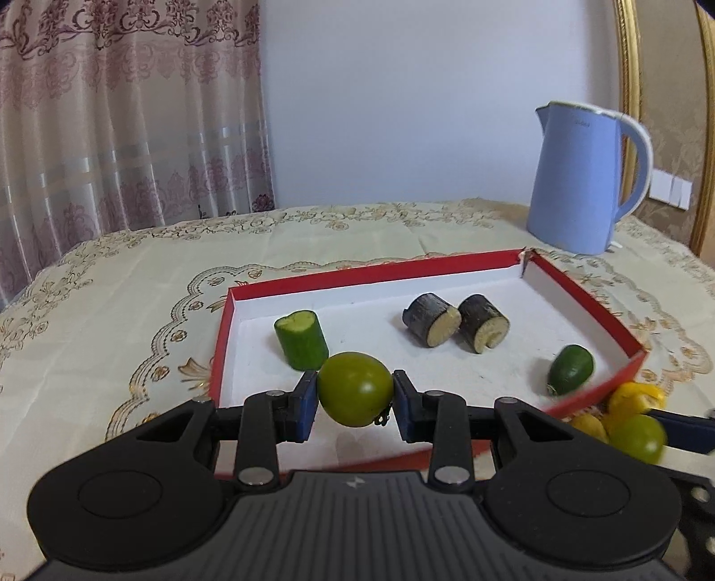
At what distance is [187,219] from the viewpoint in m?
0.94

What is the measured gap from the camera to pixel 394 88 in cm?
97.8

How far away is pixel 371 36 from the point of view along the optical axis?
891 millimetres

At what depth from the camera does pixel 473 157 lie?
103.5cm

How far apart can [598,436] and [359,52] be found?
1227 millimetres

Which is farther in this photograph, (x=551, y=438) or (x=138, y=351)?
(x=138, y=351)

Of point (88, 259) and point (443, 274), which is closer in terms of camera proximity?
point (443, 274)

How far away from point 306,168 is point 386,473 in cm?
129.0

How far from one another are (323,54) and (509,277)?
42.83 inches

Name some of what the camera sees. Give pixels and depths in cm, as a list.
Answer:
- cucumber chunk [301, 339]: 22.7 cm
- smooth round green tomato [355, 389]: 12.8 cm
- glossy lime [571, 368]: 19.5 cm
- red cardboard tray [381, 270]: 31.3 cm

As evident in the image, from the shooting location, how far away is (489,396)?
8.45 inches

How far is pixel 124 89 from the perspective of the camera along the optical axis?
0.61 meters

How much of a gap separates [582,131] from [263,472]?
531mm

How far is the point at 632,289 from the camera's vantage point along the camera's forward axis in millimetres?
330

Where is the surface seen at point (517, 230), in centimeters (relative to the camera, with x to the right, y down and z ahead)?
(26.6, -10.8, 49.7)

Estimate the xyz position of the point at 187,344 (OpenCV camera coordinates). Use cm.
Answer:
(-14.9, 4.3, 27.0)

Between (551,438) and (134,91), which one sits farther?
(134,91)

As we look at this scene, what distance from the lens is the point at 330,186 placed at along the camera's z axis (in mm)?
1234
